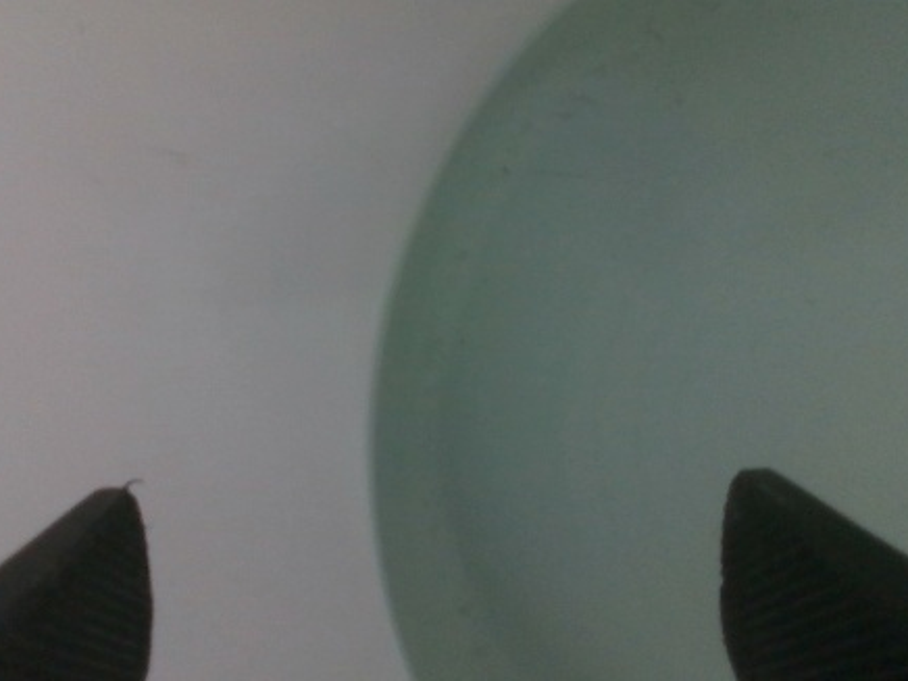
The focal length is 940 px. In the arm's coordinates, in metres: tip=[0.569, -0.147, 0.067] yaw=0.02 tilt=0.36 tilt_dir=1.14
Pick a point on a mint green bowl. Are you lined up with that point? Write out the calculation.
Mint green bowl: pixel (619, 357)
Spot straight below the gripper: (377, 462)
Offset right in the picture ≈ 0.046 m
Offset up in the picture ≈ 0.017 m
Picture right, in the arm's axes = (cos(yaw), sin(yaw)) = (cos(0.02), sin(0.02)) = (1.000, 0.020)
Picture up, in the arm's axes = (-sin(yaw), cos(yaw)) = (-0.020, 1.000)
Move = offset right × picture right + offset up × picture up = 0.046 × (1.000, 0.020) + 0.017 × (-0.020, 1.000) = (0.046, 0.018) m
Target = tip + move = (0.569, -0.147) + (0.046, 0.018) = (0.615, -0.129) m
Length of the move = √(0.046² + 0.018²) = 0.049 m
Lined up (within 0.02 m)? 0.049 ≥ 0.02, so no
